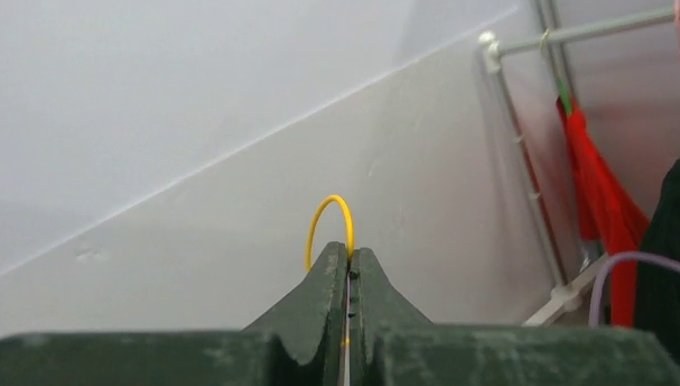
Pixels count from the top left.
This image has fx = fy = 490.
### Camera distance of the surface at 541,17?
About 88.5 cm from the camera.

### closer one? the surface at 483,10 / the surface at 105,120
Closer: the surface at 105,120

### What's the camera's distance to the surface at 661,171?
Looks like 85.8 cm.

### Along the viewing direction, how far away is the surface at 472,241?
About 86.1 cm.

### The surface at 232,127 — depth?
Depth: 64.4 cm.

